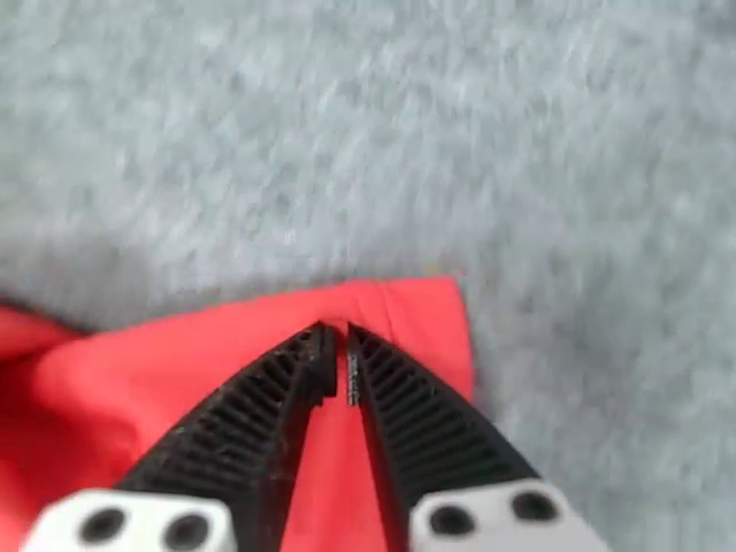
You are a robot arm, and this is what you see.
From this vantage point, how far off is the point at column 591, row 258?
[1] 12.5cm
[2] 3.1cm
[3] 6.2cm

1

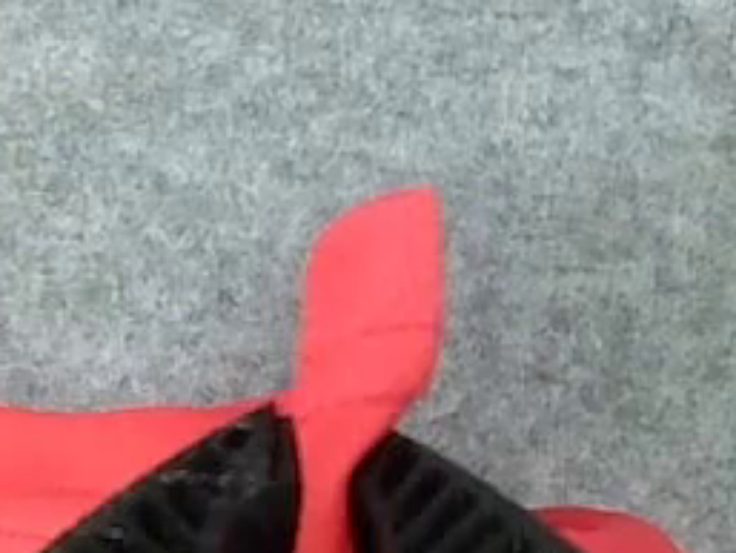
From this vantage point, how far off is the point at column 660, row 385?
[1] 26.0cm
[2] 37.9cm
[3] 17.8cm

1

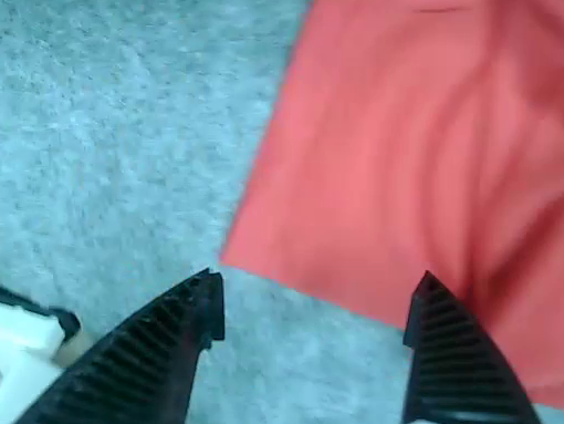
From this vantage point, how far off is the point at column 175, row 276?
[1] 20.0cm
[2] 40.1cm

1

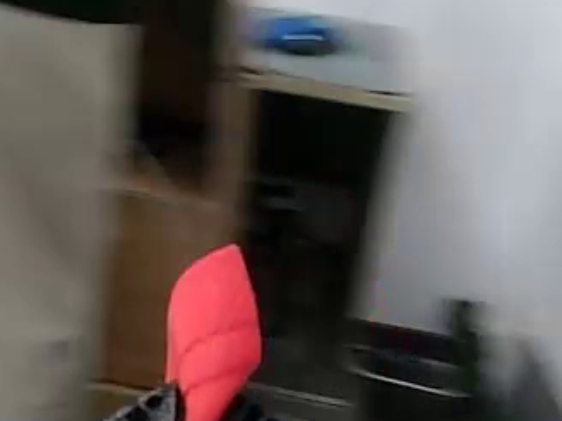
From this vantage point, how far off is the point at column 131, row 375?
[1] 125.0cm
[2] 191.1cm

1

